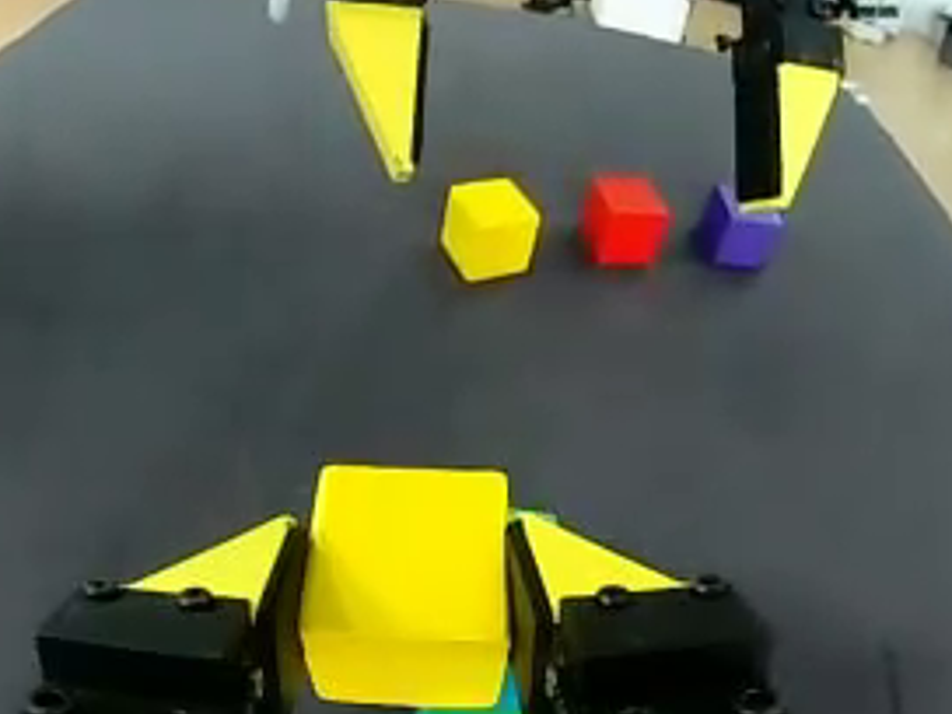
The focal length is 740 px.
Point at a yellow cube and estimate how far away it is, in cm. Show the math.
Position in the image: (491, 229)
Opposite edges: (490, 180), (490, 278)
Size in pixels = 278 - 180 = 98 px
Actual size ≈ 4.2 cm
Depth = focal length × actual size / size in pixels = 740 × 4.2 / 98 = 31.7 cm
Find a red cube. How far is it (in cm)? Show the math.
Position in the image: (624, 222)
Opposite edges: (624, 176), (624, 264)
Size in pixels = 264 - 176 = 88 px
Actual size ≈ 4.1 cm
Depth = focal length × actual size / size in pixels = 740 × 4.1 / 88 = 34.5 cm
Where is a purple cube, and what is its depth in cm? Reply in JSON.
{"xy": [740, 239], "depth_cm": 34.3}
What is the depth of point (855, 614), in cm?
20.4
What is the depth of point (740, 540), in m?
0.23
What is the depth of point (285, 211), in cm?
33.9
